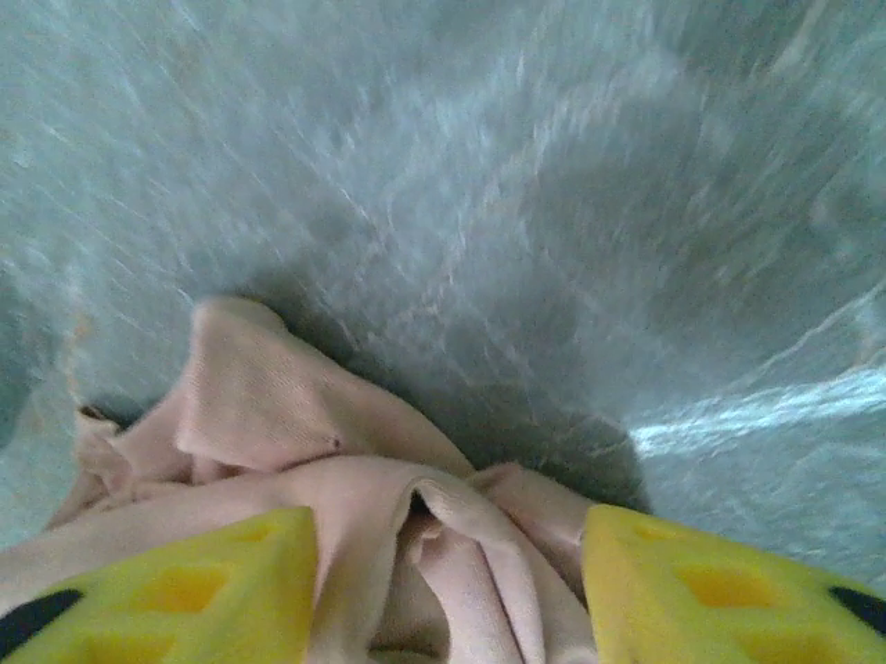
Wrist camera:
How far must the end effector travel sideways and vertically to aim directly at the pink cloth seen at (465, 580)?
Jog 0.4 cm to the right and 3.7 cm down.

what's the forward distance to the pink cloth seen at (465, 580) from the fingertips along the gripper's axis
Around 1.9 cm to go.

